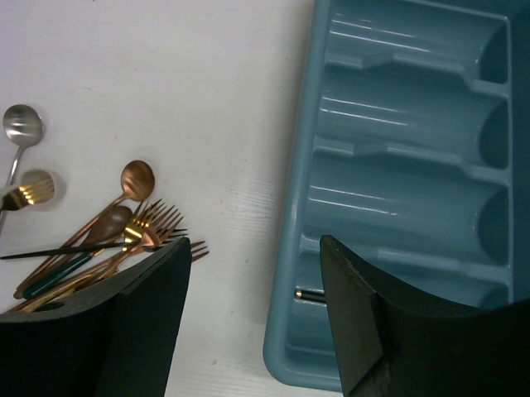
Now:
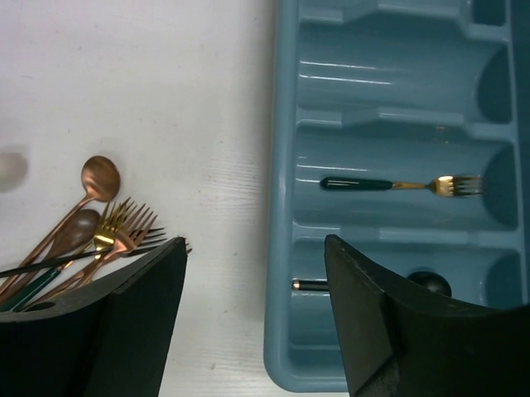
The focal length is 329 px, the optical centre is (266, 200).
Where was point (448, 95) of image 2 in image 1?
[452, 139]
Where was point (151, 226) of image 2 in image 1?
[176, 226]
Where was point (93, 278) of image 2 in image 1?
[118, 267]
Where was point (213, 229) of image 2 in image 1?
[229, 236]
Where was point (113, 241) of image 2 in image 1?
[141, 236]
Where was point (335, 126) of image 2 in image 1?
[348, 155]
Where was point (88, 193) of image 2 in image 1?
[124, 192]
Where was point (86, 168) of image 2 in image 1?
[127, 170]
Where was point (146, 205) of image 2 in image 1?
[175, 207]
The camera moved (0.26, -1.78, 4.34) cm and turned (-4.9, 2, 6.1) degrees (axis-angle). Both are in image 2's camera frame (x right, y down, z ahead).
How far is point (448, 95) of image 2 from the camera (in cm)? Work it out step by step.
Match in image 1: (452, 139)
Lens distortion: small
Corrected for the turn = (452, 139) rotated by (4.9, -2, -6.1) degrees = (432, 92)
Parallax in x = 432 − 448 = -16 px
Pixels from centre = 432 − 266 = 166 px
Depth = (focal length × move right − pixels from centre × move ahead) / parallax = (329 × 0.26 − 166 × 4.34) / (-16) = (85.54 − 720.44) / (-16) = -634.9 / (-16) = 39.7 cm
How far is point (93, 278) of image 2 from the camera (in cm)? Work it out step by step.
Match in image 1: (118, 267)
Lens distortion: small
Corrected for the turn = (118, 267) rotated by (4.9, -2, -6.1) degrees = (113, 255)
Parallax in y = 255 − 278 = -23 px
Pixels from centre = 255 − 200 = 55 px
Depth = (focal length × move down − pixels from centre × move ahead) / parallax = (329 × (-1.78) − 55 × 4.34) / (-23) = (-585.62 − 238.7) / (-23) = -824.32 / (-23) = 35.8 cm
